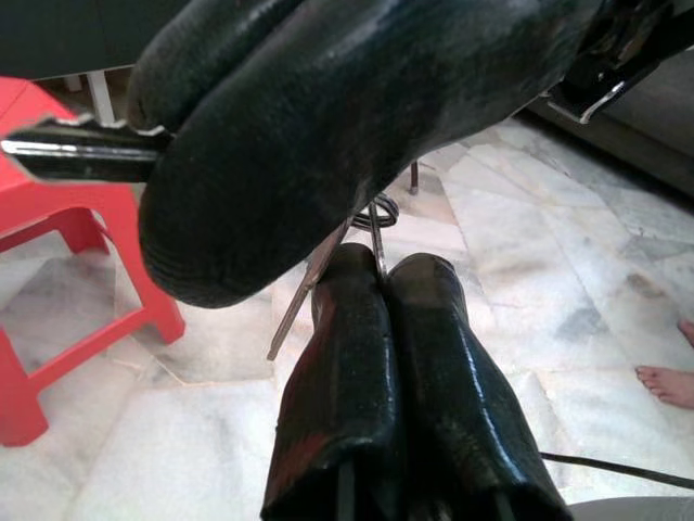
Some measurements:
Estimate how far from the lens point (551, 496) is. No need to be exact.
Seen from the camera, point (551, 496) lies at a depth of 6 centimetres.
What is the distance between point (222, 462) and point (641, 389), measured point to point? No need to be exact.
From point (222, 462) to point (641, 389) it is 91 centimetres.
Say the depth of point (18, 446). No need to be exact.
Point (18, 446) has a depth from the camera of 70 centimetres.
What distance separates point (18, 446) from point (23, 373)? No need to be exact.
Point (23, 373) lies at a distance from point (18, 446) of about 16 centimetres.
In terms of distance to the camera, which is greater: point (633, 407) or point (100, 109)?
Of the two, point (633, 407) and point (100, 109), the farther is point (100, 109).
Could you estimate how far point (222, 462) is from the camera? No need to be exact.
From the lens, point (222, 462) is about 73 centimetres away.
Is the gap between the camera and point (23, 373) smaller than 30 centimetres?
nope
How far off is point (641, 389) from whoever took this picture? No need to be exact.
From the lens, point (641, 389) is about 99 centimetres away.
